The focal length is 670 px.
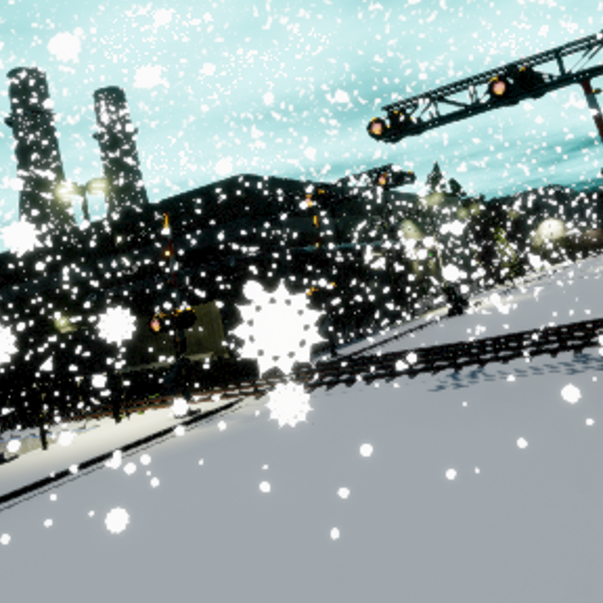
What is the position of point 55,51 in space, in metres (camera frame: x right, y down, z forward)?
(-1.47, -1.51, 3.80)

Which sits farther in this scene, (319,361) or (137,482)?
(319,361)

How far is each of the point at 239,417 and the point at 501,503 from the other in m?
14.9

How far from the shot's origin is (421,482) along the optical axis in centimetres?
1254

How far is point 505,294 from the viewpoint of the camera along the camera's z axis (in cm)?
6776

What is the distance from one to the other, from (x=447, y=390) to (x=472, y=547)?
1200 cm

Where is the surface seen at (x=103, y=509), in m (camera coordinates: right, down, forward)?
(-4.32, 4.35, 15.63)

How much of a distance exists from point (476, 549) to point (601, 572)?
1.68 meters

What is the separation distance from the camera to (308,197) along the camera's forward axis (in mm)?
33355

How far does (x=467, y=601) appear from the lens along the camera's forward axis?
26.1 ft

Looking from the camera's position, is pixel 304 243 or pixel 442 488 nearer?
pixel 442 488

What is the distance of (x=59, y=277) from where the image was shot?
45496mm

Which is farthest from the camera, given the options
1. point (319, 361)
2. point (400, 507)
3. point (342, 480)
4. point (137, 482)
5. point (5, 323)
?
point (5, 323)

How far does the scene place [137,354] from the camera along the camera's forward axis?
119ft

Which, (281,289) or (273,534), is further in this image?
(273,534)

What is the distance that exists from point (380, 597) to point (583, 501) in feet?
11.3

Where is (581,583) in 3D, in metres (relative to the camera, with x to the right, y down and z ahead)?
(2.98, 2.90, 7.80)

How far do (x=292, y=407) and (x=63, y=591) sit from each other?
9.61m

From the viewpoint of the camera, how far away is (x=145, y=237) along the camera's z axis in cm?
4154

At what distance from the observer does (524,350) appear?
24.6 metres

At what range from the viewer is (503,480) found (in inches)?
460

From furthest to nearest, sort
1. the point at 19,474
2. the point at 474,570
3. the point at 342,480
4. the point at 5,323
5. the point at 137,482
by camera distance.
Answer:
the point at 5,323
the point at 19,474
the point at 137,482
the point at 342,480
the point at 474,570

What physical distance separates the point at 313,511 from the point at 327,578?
289 centimetres
